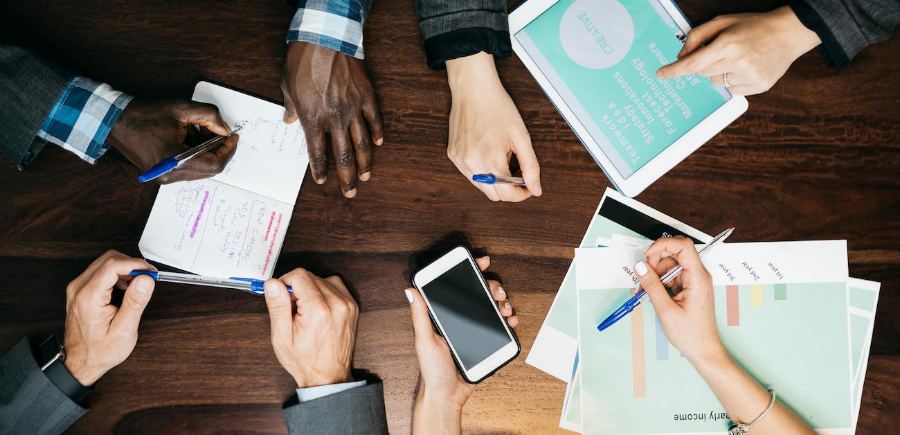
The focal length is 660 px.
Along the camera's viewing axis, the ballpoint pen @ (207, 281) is 59.1 centimetres out.
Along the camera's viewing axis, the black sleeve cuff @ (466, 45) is 58.0 centimetres out.
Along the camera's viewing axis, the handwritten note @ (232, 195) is 62.1 centimetres out.
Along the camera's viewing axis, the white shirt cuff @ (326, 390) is 60.4 centimetres out.
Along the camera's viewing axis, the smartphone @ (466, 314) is 61.8 centimetres out.
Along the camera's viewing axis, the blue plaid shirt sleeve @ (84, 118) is 58.9 centimetres out.
